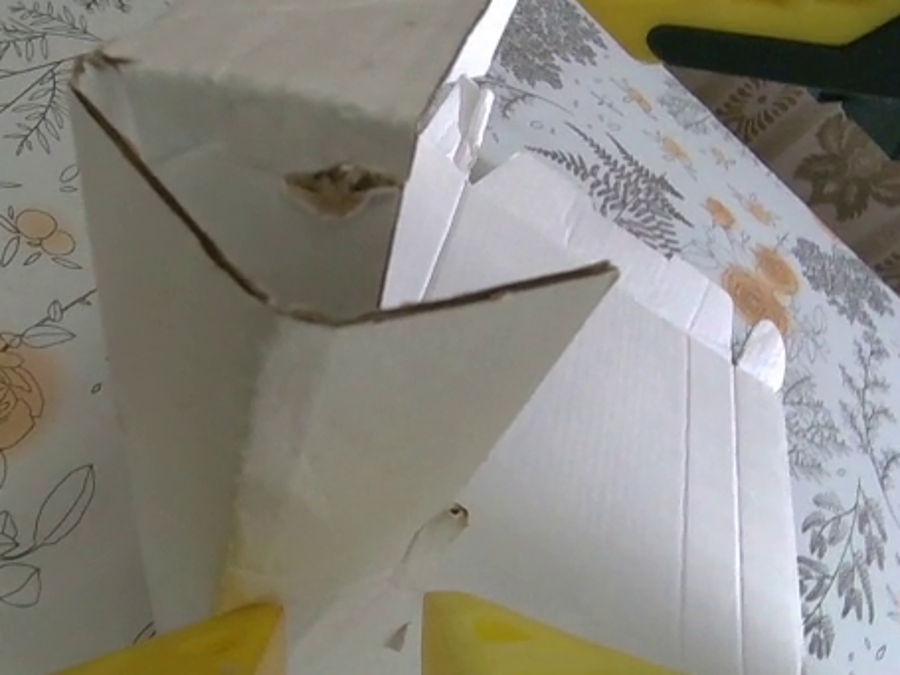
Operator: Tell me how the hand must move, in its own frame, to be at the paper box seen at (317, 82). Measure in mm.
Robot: Shift 3 millimeters left, 65 millimeters up and 11 millimeters back.
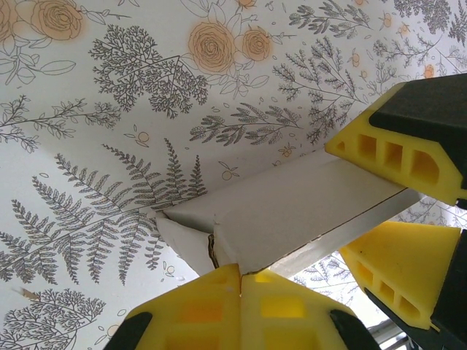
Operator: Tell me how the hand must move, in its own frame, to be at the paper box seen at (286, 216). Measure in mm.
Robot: Shift 16 millimeters right, 15 millimeters up and 14 millimeters forward.
